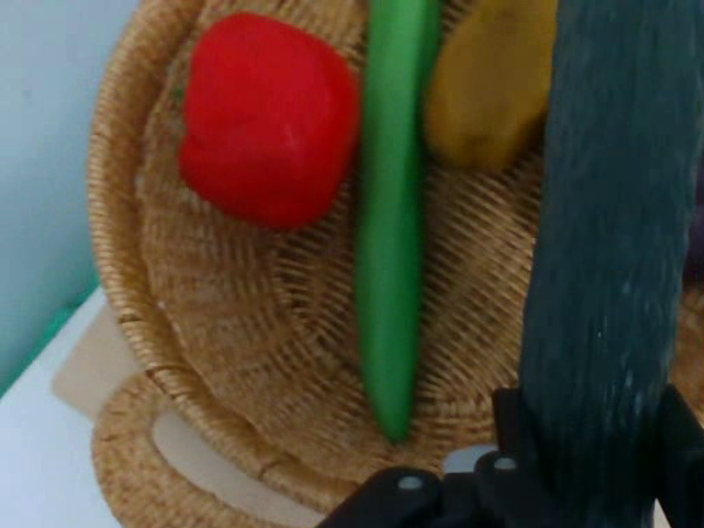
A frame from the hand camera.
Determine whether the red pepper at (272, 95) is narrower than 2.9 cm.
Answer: No.
